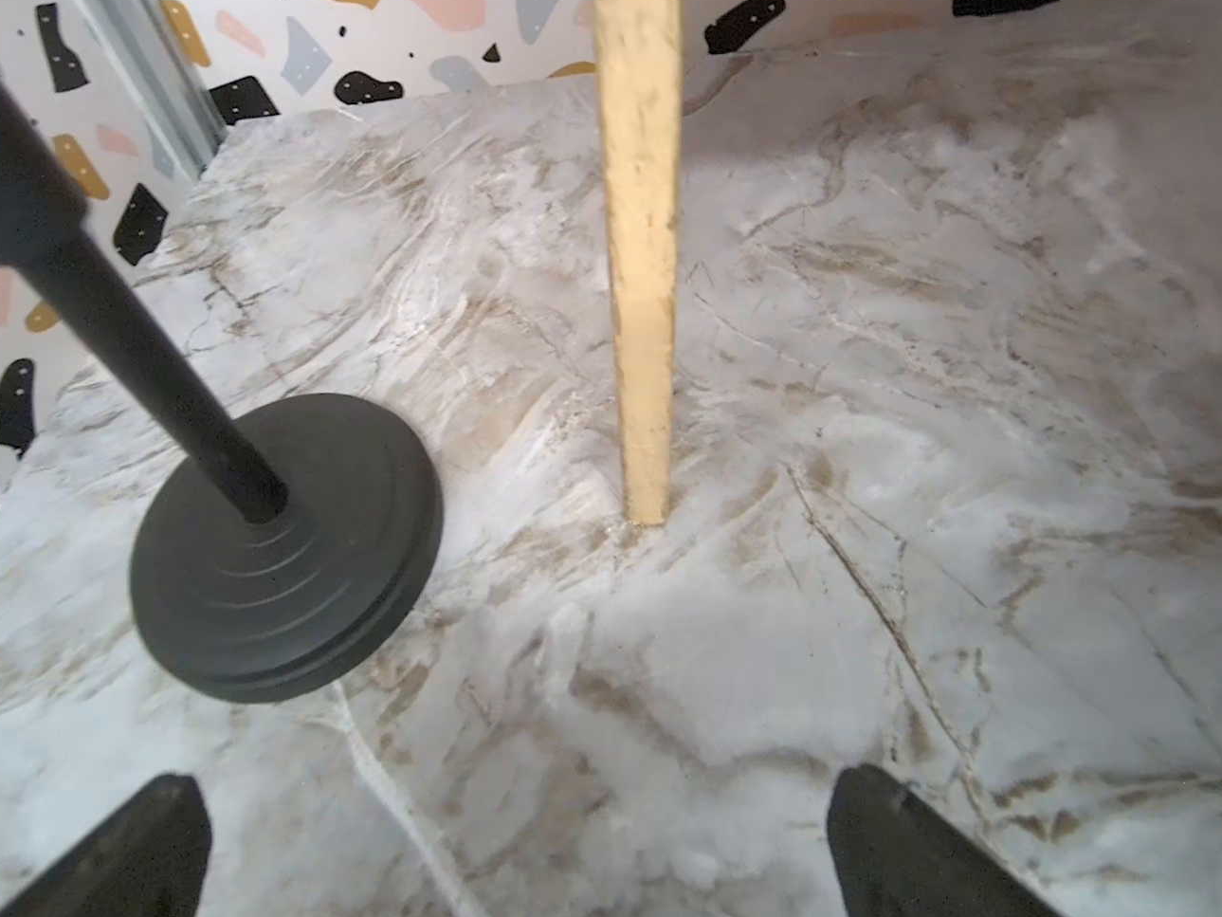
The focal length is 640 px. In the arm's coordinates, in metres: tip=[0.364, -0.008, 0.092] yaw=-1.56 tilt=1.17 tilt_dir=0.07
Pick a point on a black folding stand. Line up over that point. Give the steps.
Black folding stand: at (296, 519)
Going straight down, the gripper lands at: (575, 891)
Gap right in the image ≈ -0.087 m
Gap up in the image ≈ 0.099 m
Image right, in the arm's axes = (cos(yaw), sin(yaw)) = (cos(-1.56), sin(-1.56)) = (0.011, -1.000)
Image up, in the arm's axes = (-sin(yaw), cos(yaw)) = (1.000, 0.011)
Move = gap right · image right + gap up · image up = -0.087 · (0.011, -1.000) + 0.099 · (1.000, 0.011) = (0.098, 0.088) m
New position = tip + move = (0.364, -0.008) + (0.098, 0.088) = (0.462, 0.080) m
Length of the move = √(0.098² + 0.088²) = 0.132 m
Lined up before the move (within 0.02 m)? 0.132 ≥ 0.02, so no
